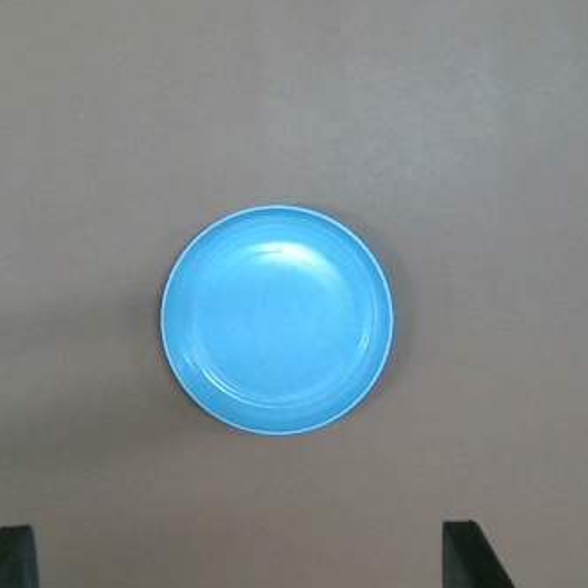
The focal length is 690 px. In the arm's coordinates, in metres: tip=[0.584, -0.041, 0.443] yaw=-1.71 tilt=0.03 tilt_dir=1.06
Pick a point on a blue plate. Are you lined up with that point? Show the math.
Blue plate: at (278, 323)
Where the gripper would land: (286, 298)
Offset right in the image: about -0.007 m
Offset up in the image: about -0.022 m
Image right, in the arm's axes = (cos(yaw), sin(yaw)) = (cos(-1.71), sin(-1.71)) = (-0.139, -0.990)
Image up, in the arm's axes = (-sin(yaw), cos(yaw)) = (0.990, -0.139)
Move = offset right * image right + offset up * image up = -0.007 * (-0.139, -0.990) + (-0.022) * (0.990, -0.139) = (-0.021, 0.010) m
New position = tip + move = (0.584, -0.041) + (-0.021, 0.010) = (0.563, -0.031) m
Length of the move = sqrt((-0.021)^2 + 0.010^2) = 0.023 m
Lined up (within 0.02 m)? 0.023 >= 0.02, so no
